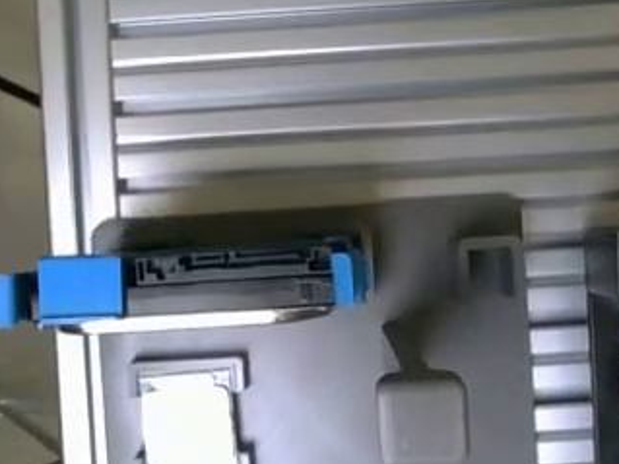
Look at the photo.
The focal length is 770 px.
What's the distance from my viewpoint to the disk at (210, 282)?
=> approximately 23.7 centimeters
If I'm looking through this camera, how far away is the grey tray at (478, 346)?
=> approximately 38.1 centimeters
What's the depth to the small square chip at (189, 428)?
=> approximately 37.3 centimeters
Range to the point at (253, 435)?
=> approximately 38.6 centimeters
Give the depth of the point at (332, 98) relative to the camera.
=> approximately 39.0 centimeters
